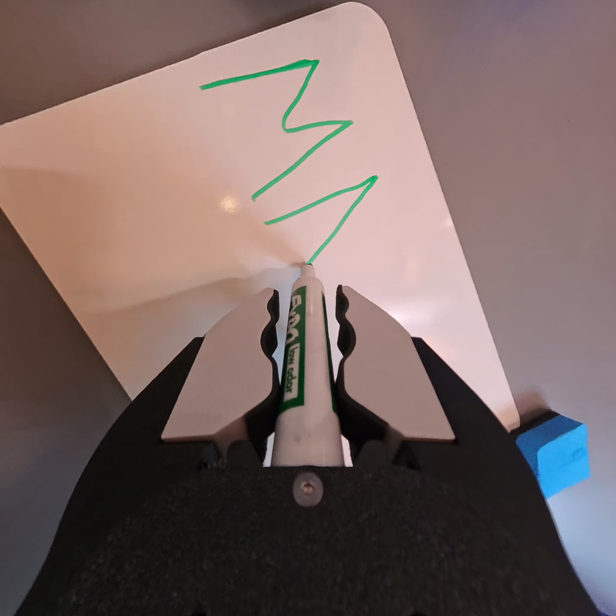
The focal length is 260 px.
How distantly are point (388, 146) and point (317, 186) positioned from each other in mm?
54

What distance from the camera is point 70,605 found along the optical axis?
3.7 cm

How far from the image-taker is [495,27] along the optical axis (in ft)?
0.553

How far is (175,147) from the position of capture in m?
0.140

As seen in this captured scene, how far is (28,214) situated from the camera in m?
0.130

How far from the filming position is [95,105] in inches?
5.16

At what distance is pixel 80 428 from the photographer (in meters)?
0.146

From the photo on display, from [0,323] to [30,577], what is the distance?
0.483 feet

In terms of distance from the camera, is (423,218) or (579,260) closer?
(423,218)

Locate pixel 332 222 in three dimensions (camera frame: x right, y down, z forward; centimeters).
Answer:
(1.5, -5.3, 16.1)

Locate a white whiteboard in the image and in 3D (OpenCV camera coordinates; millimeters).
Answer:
[133, 200], at (-94, -58, 139)

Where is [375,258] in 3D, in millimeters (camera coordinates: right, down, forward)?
(44, -33, 169)

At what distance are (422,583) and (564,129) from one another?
0.281m

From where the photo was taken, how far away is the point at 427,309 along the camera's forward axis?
180mm

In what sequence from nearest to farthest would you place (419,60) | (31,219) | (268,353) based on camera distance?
1. (268,353)
2. (31,219)
3. (419,60)

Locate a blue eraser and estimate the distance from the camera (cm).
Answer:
(553, 456), 18.8 cm

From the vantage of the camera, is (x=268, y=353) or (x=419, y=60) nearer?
(x=268, y=353)

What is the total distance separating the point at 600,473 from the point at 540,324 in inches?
6.33

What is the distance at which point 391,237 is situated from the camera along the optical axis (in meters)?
0.169
